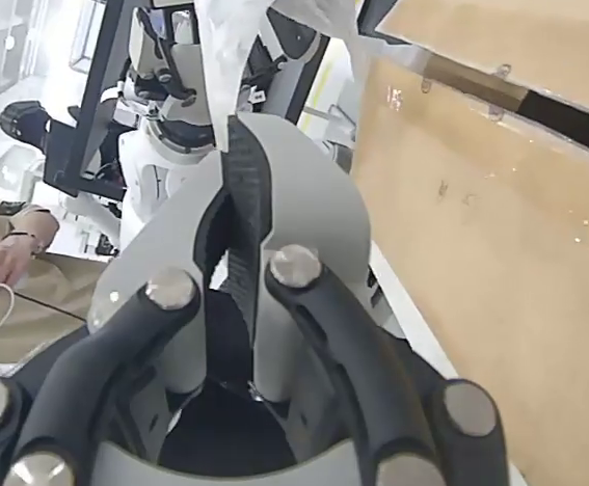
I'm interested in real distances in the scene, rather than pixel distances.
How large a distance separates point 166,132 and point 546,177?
0.306 m

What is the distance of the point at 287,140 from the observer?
0.337 feet

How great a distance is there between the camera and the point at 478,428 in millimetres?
74

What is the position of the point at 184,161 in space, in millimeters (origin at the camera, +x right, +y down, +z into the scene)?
(-102, -68, 447)

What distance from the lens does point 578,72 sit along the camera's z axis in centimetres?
17.6

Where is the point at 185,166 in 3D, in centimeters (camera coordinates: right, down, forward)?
(-10.2, -6.4, 45.3)

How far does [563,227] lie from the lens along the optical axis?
19.0 cm

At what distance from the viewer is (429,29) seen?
28.4 centimetres

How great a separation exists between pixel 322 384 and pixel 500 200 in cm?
17.3

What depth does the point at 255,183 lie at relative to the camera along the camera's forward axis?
100 mm

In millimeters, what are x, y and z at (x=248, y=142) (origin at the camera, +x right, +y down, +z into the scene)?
(-10, -19, 102)

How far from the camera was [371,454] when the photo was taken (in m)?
0.067

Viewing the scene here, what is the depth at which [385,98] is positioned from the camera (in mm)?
339

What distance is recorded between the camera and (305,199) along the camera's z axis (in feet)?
0.303

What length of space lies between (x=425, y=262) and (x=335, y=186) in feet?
0.648

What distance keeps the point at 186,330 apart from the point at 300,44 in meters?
0.290
